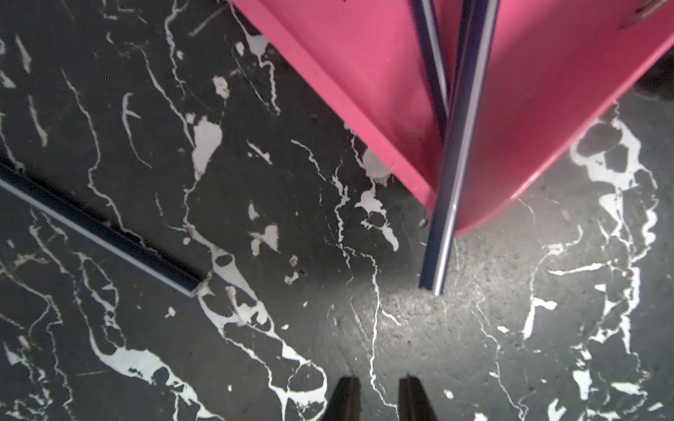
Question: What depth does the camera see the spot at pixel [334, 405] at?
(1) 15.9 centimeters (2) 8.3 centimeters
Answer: (2)

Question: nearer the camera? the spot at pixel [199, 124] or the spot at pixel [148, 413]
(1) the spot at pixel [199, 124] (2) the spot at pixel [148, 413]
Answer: (1)

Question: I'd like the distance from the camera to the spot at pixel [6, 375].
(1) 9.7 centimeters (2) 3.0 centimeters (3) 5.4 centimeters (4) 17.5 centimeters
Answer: (4)

